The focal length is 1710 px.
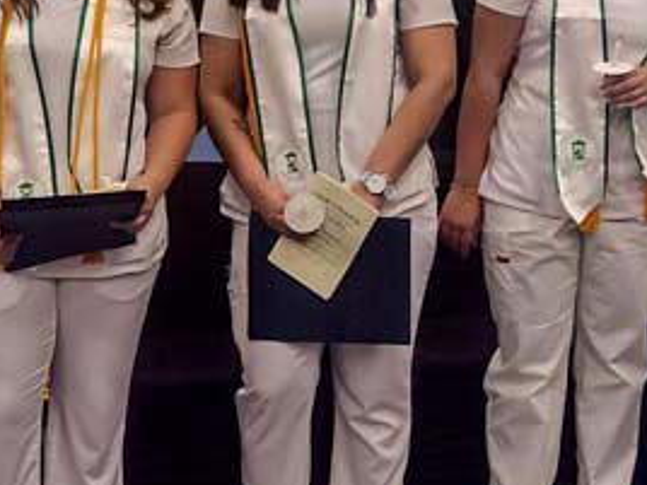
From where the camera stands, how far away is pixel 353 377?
3128mm

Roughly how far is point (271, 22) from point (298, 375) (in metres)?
0.64

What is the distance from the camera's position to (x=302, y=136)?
301 centimetres

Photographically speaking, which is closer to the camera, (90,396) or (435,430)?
(90,396)

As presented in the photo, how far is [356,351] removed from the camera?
3.11 meters

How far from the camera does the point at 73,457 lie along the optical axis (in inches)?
117

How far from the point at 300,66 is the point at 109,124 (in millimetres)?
362

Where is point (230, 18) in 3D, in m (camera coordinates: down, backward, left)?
(-0.40, -3.03, 0.17)

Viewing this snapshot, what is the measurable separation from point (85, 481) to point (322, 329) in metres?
0.49

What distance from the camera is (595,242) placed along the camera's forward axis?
3.24 metres

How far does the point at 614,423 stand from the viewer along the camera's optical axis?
11.1 feet

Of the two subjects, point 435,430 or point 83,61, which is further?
point 435,430

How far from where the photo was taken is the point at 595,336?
131 inches

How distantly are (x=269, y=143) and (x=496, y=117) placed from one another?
495 mm

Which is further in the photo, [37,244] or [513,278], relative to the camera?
[513,278]

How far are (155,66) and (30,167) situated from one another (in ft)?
0.93

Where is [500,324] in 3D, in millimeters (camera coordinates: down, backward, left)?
(160, -3319, -345)

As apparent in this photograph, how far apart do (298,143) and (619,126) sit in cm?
62

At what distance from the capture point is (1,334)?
2848mm

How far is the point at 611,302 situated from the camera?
3.28m

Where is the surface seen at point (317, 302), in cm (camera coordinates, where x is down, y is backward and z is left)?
(11, -303, 1)
